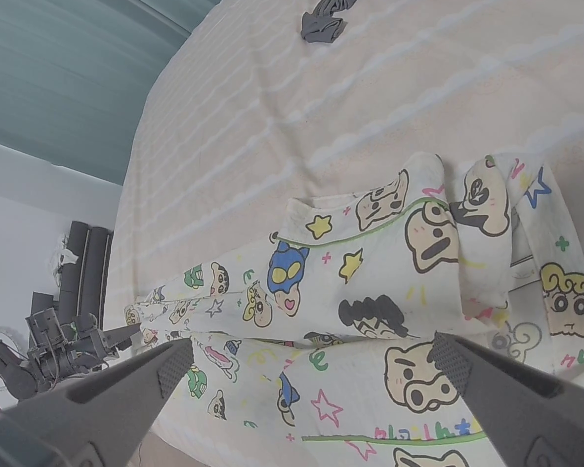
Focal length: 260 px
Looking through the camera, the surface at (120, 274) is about 67.5 centimetres away.
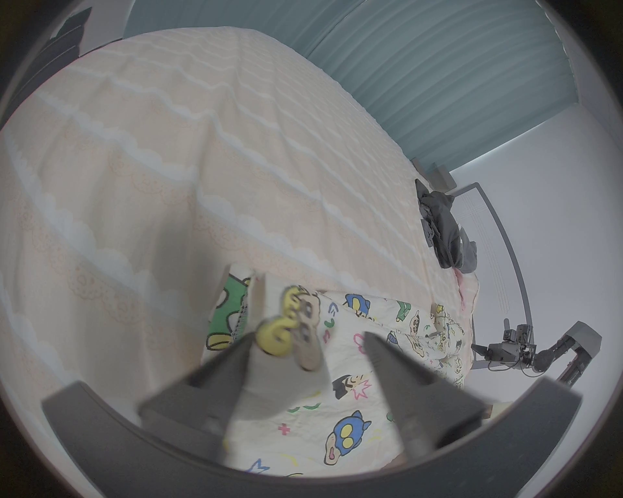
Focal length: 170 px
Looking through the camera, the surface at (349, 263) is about 19.5 centimetres away.
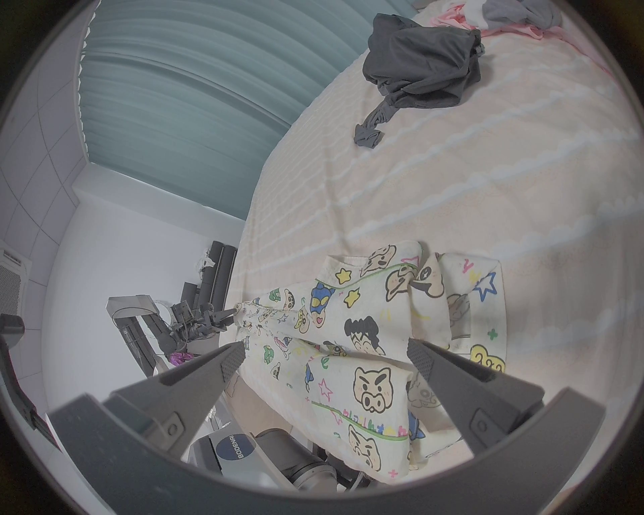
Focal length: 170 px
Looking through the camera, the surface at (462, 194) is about 14.6 centimetres away.
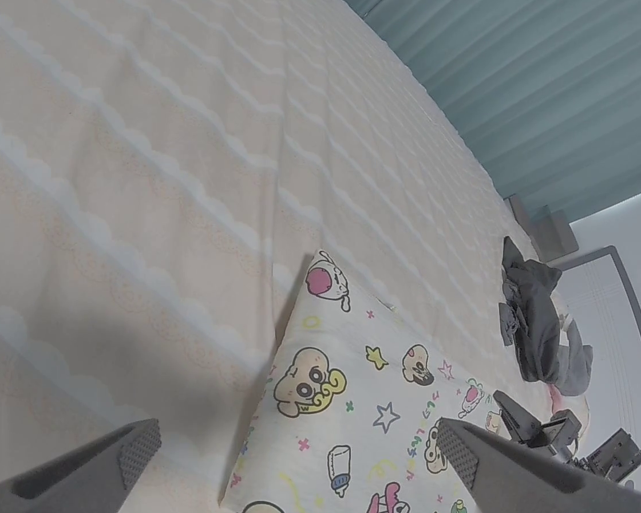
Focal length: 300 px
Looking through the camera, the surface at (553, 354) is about 62.2 centimetres away.
